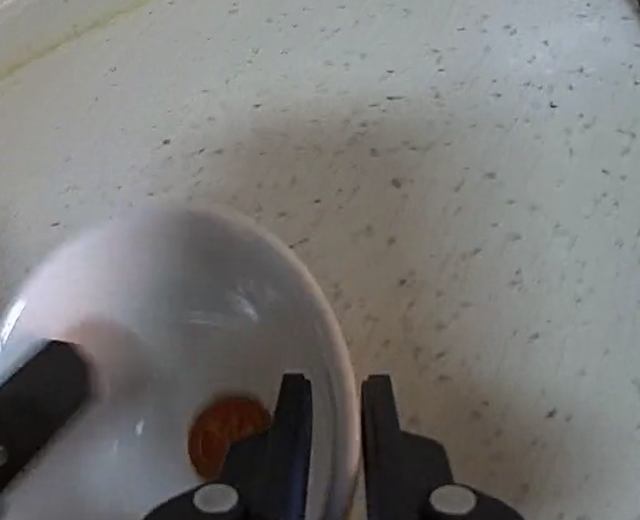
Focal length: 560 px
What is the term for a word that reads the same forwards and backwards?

Such a word is called a palindrome.

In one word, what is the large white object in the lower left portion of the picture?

Bowl

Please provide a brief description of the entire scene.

A glossy white bowl rests on a pale, speckled surface, with a small reddish-brown item inside it. The dark jaws of a gripper are positioned on either side of the bowl's rim. Another dark, elongated object extends into the bowl from the left.

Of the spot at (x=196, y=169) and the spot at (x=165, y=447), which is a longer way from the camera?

The spot at (x=196, y=169).

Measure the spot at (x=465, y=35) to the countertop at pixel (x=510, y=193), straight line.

7.3cm.

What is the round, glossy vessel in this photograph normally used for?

Holding or serving food

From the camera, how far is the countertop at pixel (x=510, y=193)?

16.9cm.

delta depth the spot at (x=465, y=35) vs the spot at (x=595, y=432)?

6.5cm.

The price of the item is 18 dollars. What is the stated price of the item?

18 dollars

